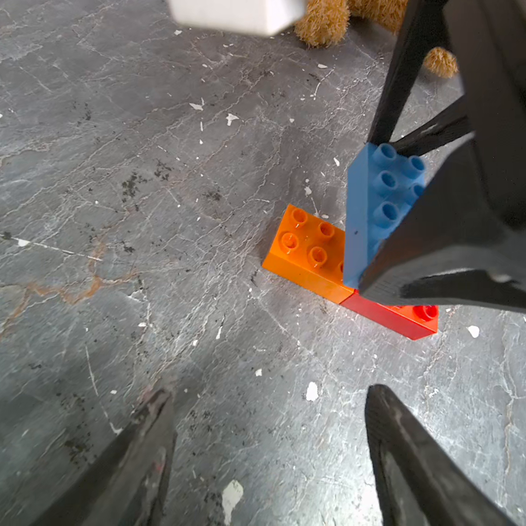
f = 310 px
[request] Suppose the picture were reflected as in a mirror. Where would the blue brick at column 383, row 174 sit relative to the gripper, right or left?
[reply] left
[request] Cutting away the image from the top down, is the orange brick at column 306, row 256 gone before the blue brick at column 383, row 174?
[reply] no
